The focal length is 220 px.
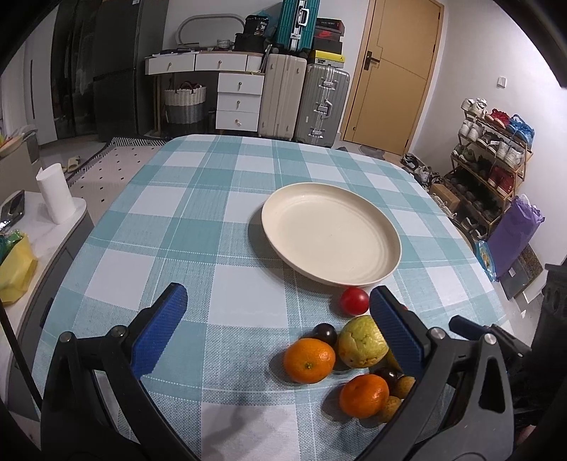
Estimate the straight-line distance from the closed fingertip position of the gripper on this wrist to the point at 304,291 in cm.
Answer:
13.3

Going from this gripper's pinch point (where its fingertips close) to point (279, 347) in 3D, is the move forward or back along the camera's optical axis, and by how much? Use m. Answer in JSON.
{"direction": "forward", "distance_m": 0.062}

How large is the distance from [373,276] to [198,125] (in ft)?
6.625

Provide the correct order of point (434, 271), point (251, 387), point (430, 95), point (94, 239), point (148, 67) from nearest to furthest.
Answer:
point (251, 387) → point (94, 239) → point (434, 271) → point (148, 67) → point (430, 95)

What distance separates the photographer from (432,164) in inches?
82.16

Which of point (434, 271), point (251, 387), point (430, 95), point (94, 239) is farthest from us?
point (430, 95)

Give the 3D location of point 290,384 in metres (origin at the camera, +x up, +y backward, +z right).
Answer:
(-0.153, -0.163, 0.012)

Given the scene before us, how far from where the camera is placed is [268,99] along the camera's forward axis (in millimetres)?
1607

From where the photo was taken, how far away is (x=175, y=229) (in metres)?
0.292

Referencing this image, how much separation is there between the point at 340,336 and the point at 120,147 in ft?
7.412

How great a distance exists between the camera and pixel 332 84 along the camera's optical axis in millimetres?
1527

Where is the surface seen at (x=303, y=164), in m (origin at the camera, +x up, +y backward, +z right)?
(0.140, -0.517, 0.062)

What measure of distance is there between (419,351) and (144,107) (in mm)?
2401

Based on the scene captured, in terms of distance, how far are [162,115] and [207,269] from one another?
214.9cm

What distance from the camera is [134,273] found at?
0.221 m

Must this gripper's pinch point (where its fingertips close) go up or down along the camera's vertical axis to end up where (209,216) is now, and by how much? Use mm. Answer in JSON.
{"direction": "up", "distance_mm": 43}

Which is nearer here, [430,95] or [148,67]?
[148,67]

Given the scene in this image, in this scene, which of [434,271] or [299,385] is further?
[434,271]

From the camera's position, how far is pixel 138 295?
20.1cm

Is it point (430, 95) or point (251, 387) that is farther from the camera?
point (430, 95)

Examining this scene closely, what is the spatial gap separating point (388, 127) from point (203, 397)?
116.82 inches

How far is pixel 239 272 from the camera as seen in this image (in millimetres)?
256

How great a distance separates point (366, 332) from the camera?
16.5 cm

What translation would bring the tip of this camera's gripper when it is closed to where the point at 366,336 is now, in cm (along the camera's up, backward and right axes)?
(-6.6, -3.1, 7.9)

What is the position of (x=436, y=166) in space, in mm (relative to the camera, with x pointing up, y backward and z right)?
(660, -2017, 1882)

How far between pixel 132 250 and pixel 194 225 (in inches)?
3.94

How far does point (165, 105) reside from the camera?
162.7cm
